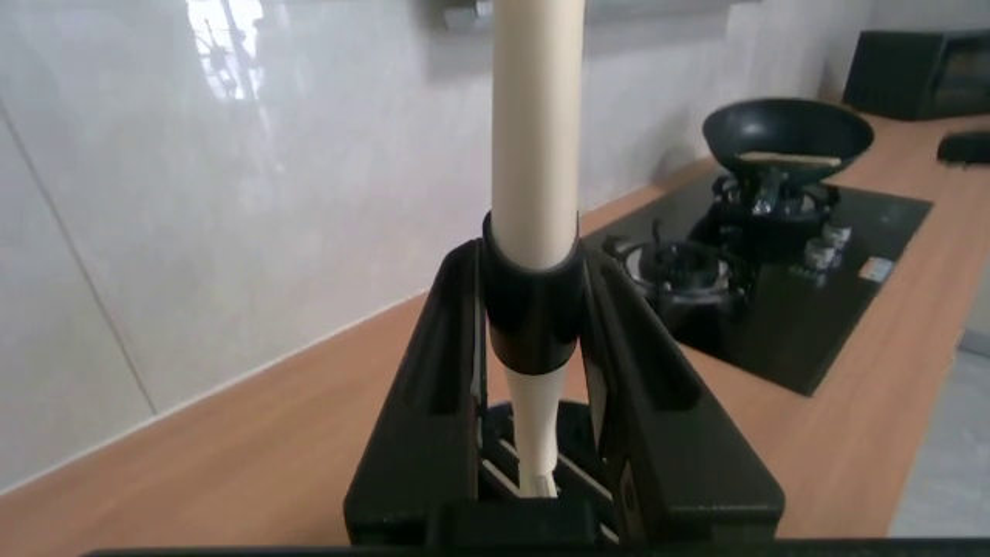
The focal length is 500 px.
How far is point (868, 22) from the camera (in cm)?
155.4
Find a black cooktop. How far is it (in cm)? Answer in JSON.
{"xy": [758, 283], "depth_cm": 66.2}
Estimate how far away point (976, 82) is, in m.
1.27
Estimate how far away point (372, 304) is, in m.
0.70
